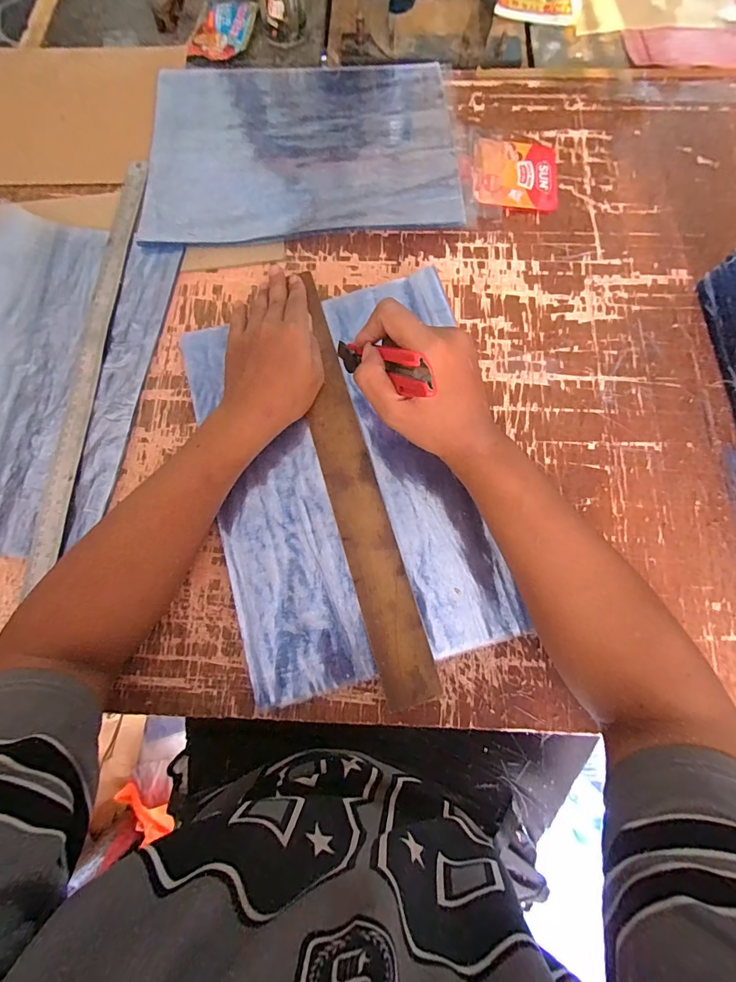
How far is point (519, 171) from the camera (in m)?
0.481
